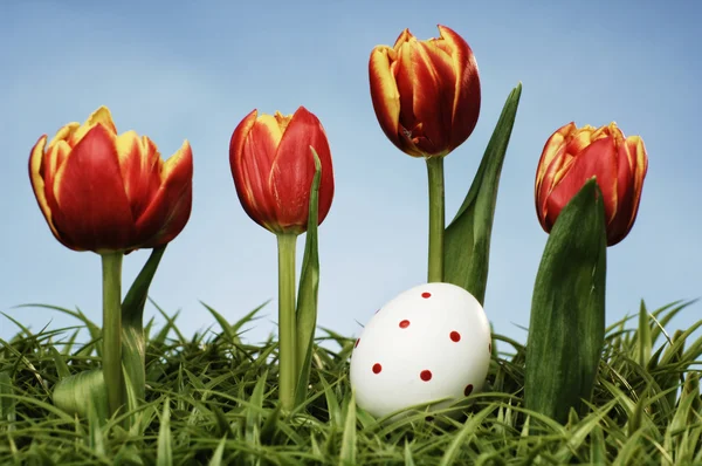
[request] will need to grip the white easter egg, how wide is it
(1) 9 cm
(2) 4 cm
[reply] (2) 4 cm
[request] 8.2 cm: is the closed tulip bud seen at (110,187) wider than that?
(1) No
(2) Yes
[reply] (1) No
[request] Is the green leaf blade seen at (569,310) more than 1.6 cm wide, edge to edge?
(1) No
(2) Yes
[reply] (2) Yes
[request] distance the closed tulip bud seen at (110,187) and the green tulip leaf seen at (309,289)
(1) 9 cm
(2) 6 cm
(3) 4 cm
[reply] (1) 9 cm
